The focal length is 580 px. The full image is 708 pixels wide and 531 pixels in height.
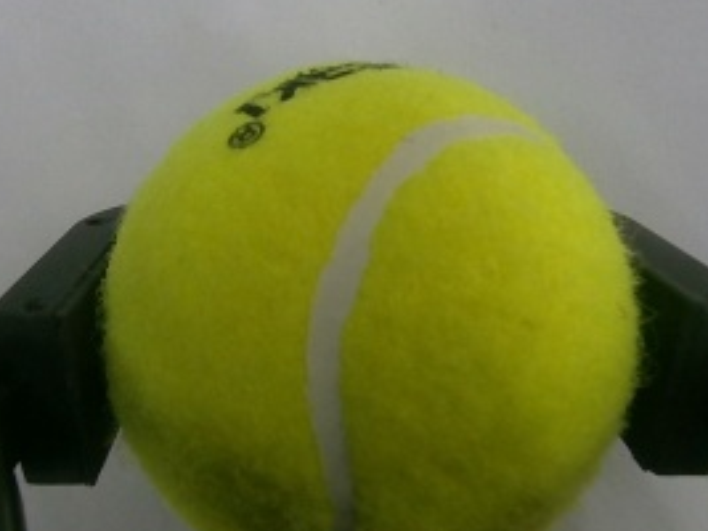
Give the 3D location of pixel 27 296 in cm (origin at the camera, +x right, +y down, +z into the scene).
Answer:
(-4.2, 0.4, 7.1)

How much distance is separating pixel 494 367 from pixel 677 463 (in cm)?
4.2

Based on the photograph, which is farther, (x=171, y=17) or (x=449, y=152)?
(x=171, y=17)

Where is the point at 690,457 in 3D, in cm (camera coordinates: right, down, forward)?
(4.6, 2.6, 8.3)

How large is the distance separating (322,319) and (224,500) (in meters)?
0.02

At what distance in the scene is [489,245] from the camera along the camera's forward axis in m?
0.06

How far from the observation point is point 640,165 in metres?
0.11

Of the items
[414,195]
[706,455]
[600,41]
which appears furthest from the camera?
[600,41]

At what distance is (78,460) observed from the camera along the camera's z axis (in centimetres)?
7.4

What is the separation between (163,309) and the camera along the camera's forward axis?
62 millimetres

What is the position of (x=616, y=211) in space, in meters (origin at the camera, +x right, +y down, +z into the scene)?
(0.049, -0.010, 0.113)

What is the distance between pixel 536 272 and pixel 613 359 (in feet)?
0.05

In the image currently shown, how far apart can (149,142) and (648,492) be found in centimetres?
11.8

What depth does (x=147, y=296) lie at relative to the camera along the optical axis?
0.06m

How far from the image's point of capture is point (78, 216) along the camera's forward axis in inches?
4.49

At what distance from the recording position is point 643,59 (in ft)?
0.37

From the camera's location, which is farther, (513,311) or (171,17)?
(171,17)

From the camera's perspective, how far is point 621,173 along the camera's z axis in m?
0.11

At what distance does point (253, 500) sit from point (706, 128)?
0.10m

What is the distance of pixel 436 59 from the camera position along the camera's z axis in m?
0.11

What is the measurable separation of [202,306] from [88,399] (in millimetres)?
28

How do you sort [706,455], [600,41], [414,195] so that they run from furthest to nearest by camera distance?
[600,41]
[706,455]
[414,195]
